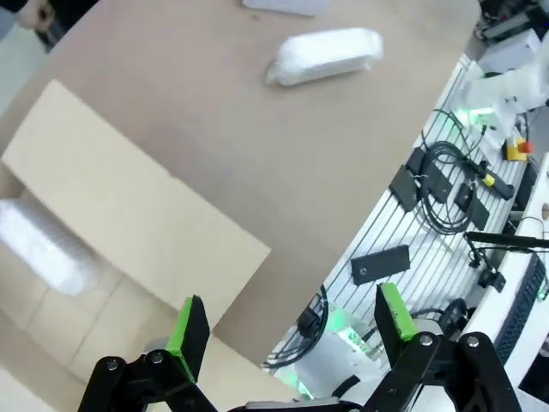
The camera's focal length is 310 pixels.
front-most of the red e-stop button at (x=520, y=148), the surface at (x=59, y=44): surface at (x=59, y=44)
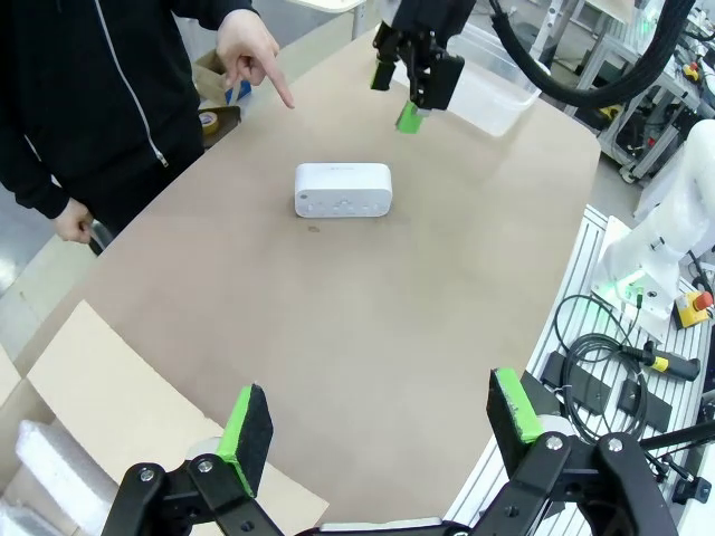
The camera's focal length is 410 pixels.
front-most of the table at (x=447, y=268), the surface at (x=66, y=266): table at (x=447, y=268)
